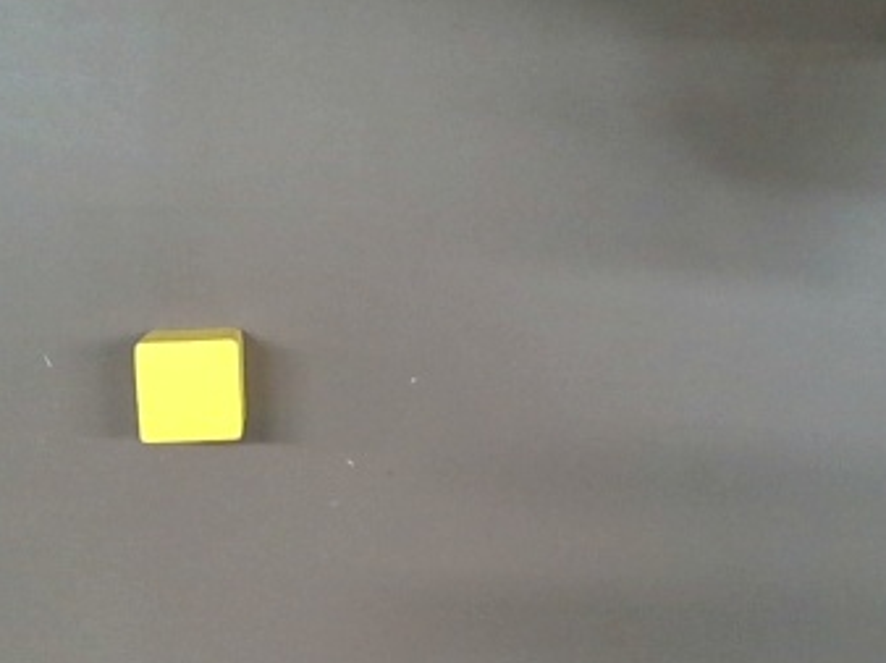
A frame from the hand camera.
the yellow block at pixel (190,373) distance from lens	48.6 cm.
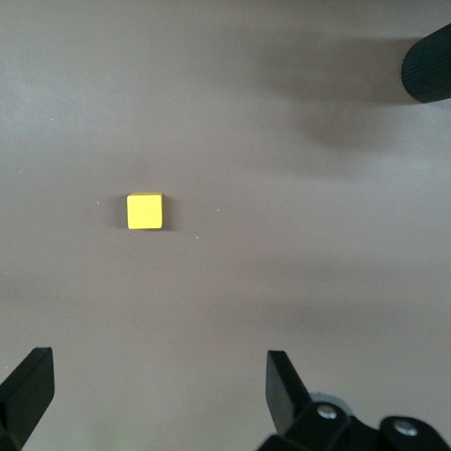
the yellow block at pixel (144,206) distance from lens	53.3 cm.
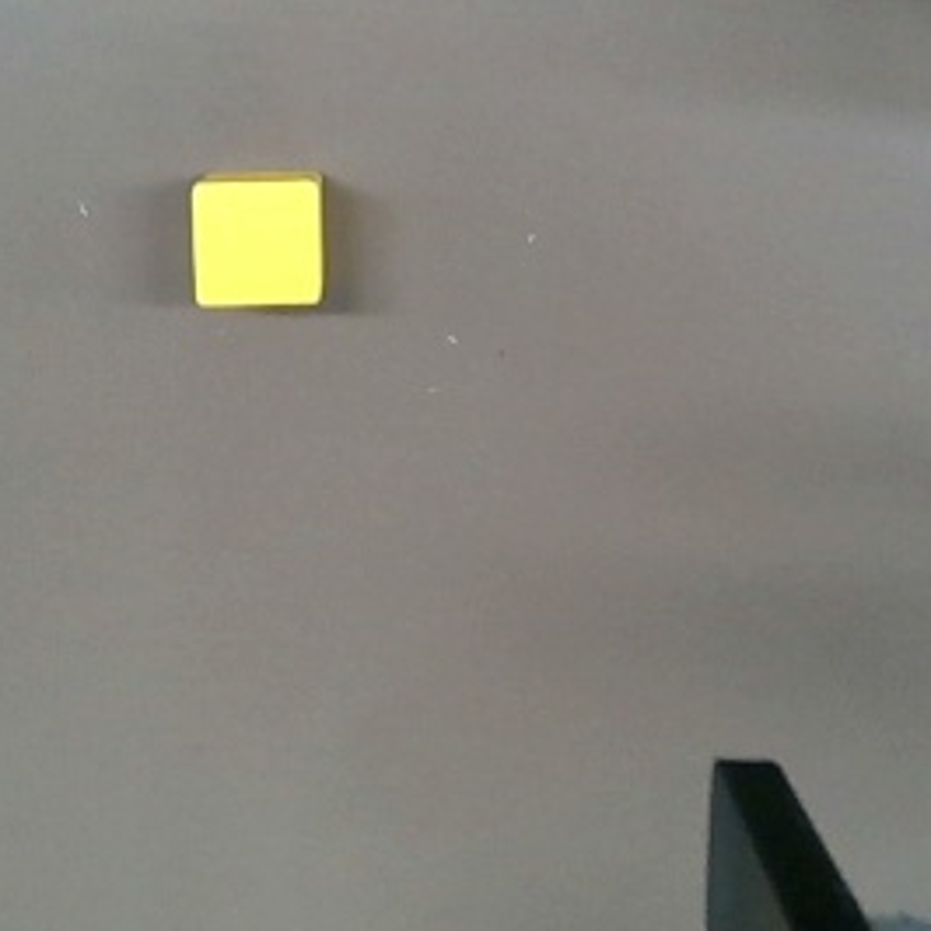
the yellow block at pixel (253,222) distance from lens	53.4 cm.
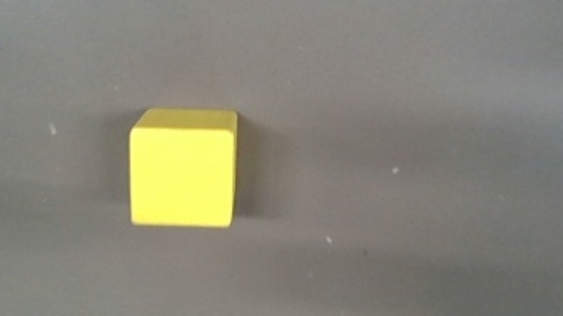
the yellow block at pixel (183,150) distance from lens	29.4 cm.
